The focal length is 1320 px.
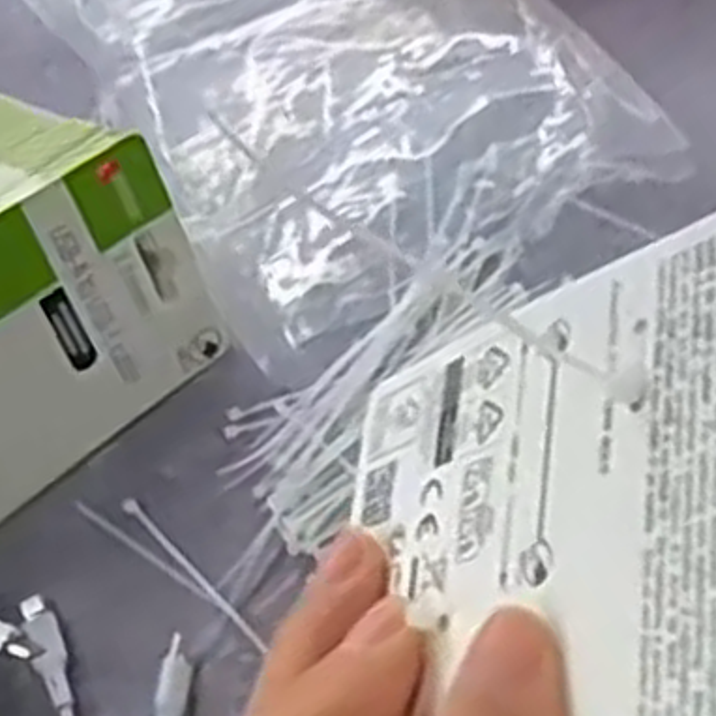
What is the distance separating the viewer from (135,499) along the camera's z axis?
45.8 centimetres

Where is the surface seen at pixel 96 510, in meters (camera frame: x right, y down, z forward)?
(-0.088, 0.051, 0.458)

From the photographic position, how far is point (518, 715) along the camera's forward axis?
176 mm

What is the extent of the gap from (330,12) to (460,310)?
0.472 feet

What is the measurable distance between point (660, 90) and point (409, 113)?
4.03 inches

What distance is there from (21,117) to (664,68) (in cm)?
25.5

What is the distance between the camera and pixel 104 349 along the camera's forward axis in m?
0.45

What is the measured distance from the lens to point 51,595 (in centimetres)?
44.1

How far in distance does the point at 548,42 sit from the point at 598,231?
8.6 centimetres

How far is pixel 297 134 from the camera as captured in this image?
0.51 meters

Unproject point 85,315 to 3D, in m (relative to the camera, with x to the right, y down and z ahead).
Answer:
(-0.088, -0.014, 0.438)

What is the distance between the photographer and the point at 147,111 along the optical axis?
20.48 inches

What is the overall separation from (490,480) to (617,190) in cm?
31.4

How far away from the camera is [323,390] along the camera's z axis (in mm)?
468

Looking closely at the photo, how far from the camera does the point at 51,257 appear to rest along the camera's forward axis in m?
0.42

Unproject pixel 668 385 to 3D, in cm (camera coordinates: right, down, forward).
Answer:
(4.2, 0.4, 17.6)

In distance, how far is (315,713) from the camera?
198 mm
